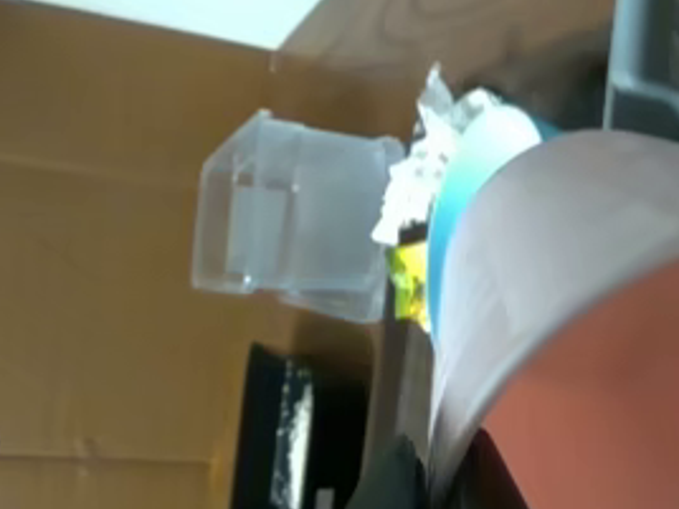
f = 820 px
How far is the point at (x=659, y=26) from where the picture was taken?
6.8 in
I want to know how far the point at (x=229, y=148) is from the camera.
30.6 in
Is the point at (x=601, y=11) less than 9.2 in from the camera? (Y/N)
N
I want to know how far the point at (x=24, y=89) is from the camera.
45.4 in
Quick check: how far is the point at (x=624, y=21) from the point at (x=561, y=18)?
9.5 in
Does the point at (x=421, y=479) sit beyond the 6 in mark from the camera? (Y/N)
N
